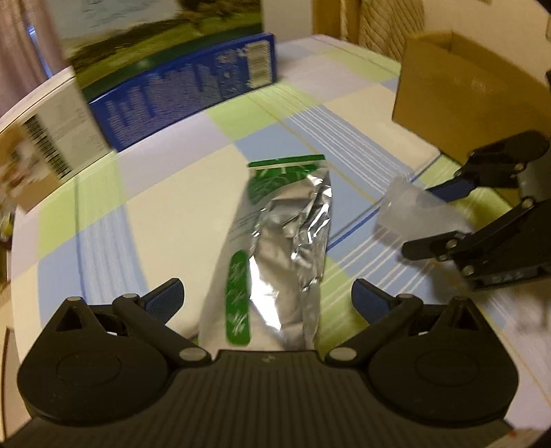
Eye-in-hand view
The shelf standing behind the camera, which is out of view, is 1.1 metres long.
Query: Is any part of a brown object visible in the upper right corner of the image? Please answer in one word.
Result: Yes
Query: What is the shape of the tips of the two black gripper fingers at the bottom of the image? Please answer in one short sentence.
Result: The tips of the fingers are rounded.
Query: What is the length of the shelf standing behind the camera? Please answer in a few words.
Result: 1.1 metres
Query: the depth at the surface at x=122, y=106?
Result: The estimated depth of the surface at x=122, y=106 from the camera is 27.3 cm.
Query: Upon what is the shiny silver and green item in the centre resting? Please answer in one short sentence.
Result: The shiny silver and green item is resting on the striped surface.
